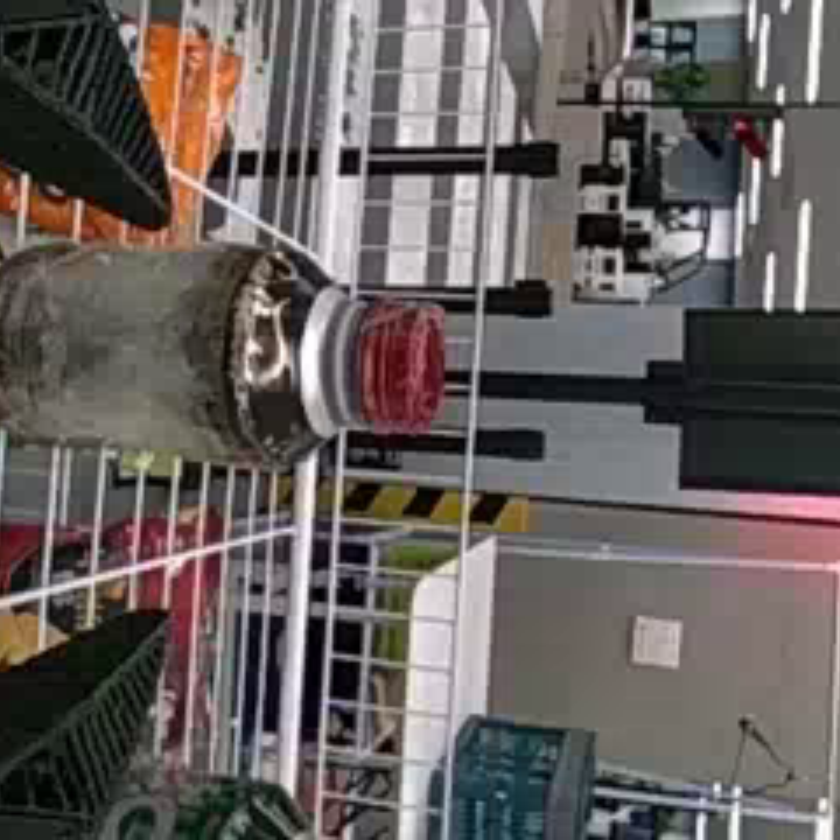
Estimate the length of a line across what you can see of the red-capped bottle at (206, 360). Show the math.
True size ≈ 6.2 cm
Endpoints: (195, 461), (220, 242)
Apparent size = √((220 − 195)² + (461 − 242)²) = 220 px
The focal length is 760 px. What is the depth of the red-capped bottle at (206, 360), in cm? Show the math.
Distance from the camera = focal length × true size / apparent size = 760 × 6.2 / 220 = 21.4 cm
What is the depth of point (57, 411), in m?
0.216
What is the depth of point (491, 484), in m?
2.170
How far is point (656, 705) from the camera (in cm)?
198.8
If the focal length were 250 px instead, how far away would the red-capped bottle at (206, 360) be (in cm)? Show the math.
Distance from the camera = focal length × true size / apparent size = 250 × 6.2 / 220 = 7.0 cm
